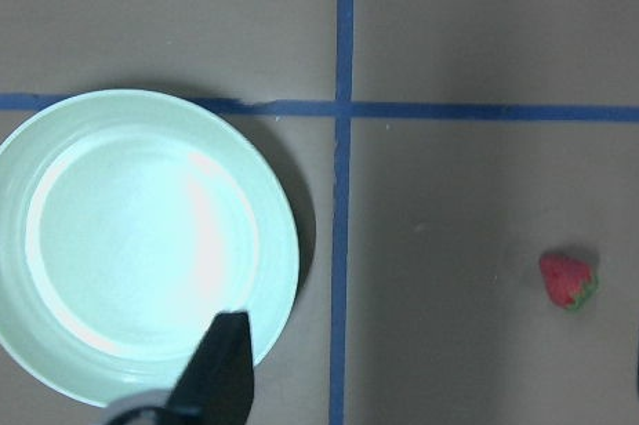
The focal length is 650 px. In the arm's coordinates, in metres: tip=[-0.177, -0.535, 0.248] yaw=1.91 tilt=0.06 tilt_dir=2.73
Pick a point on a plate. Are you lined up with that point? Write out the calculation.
Plate: pixel (130, 220)
Going straight down, the gripper lands at: (408, 161)
Gap right in the image ~ -0.175 m
Gap up in the image ~ -0.033 m
Image right, in the arm's axes = (cos(yaw), sin(yaw)) = (cos(1.91), sin(1.91)) = (-0.333, 0.943)
Image up, in the arm's axes = (-sin(yaw), cos(yaw)) = (-0.943, -0.333)
Move = gap right * image right + gap up * image up = -0.175 * (-0.333, 0.943) + (-0.033) * (-0.943, -0.333) = (0.089, -0.154) m
Target = tip + move = (-0.177, -0.535) + (0.089, -0.154) = (-0.088, -0.689) m
Distance to move = sqrt(0.089**2 + (-0.154)**2) = 0.178 m
Lined up (within 0.02 m)? 0.178 >= 0.02, so no
